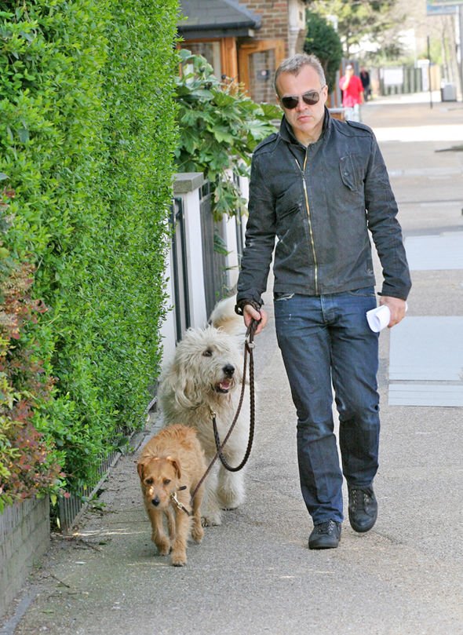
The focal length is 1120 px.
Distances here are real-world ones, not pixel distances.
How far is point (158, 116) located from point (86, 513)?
2837 mm

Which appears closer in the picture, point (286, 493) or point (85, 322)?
point (85, 322)

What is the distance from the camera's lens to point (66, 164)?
4.81 m

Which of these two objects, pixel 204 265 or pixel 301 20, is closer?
pixel 204 265

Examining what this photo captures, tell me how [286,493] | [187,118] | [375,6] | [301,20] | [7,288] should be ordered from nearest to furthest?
1. [7,288]
2. [286,493]
3. [187,118]
4. [301,20]
5. [375,6]

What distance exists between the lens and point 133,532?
566 cm

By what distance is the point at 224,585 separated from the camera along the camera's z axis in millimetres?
4832

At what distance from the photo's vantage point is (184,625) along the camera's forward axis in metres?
4.41

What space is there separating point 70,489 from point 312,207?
1830 mm

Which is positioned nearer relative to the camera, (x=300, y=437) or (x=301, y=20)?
(x=300, y=437)

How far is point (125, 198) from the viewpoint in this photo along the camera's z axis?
20.5 ft

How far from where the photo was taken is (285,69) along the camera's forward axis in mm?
5105

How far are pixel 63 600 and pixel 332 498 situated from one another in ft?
4.54

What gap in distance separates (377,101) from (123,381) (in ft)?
248

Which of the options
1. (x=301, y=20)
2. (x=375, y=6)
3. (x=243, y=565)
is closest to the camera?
(x=243, y=565)

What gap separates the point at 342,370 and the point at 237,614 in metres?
1.32

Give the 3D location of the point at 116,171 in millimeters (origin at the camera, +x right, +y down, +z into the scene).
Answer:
(-636, -807, 6191)

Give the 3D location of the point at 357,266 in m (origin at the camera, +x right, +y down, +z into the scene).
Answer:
(0.59, -0.24, 5.22)

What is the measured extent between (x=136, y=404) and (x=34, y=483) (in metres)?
2.14

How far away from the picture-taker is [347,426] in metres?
5.39

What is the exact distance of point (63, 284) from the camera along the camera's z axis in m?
4.88

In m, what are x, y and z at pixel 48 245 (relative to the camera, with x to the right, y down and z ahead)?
(-0.79, -0.31, 4.82)

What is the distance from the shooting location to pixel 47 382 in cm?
459
